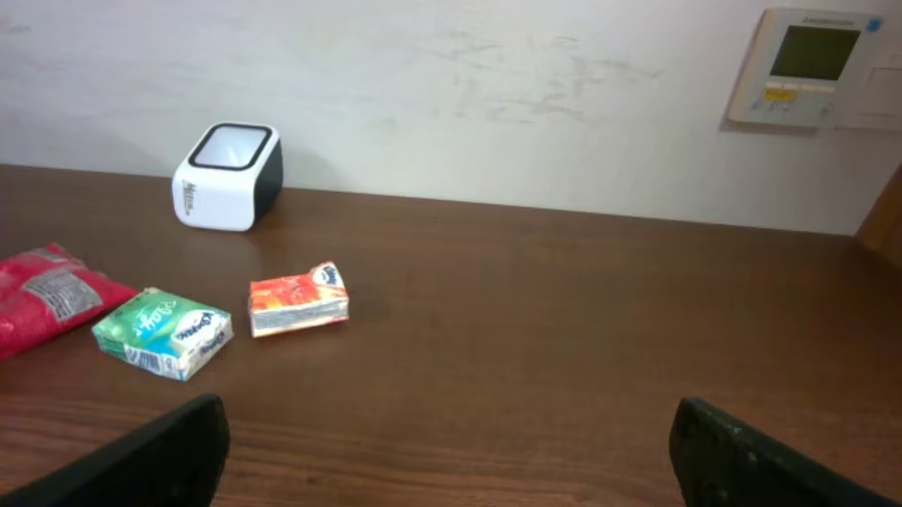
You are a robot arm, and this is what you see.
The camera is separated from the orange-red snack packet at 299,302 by 14in.
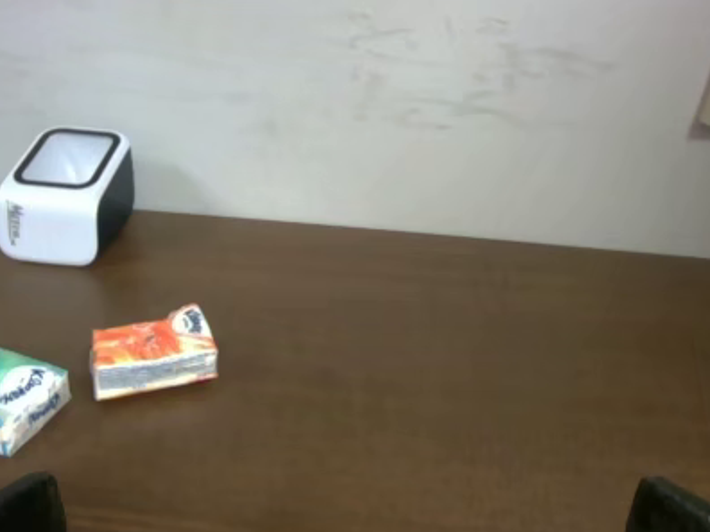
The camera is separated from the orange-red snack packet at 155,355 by 14in.
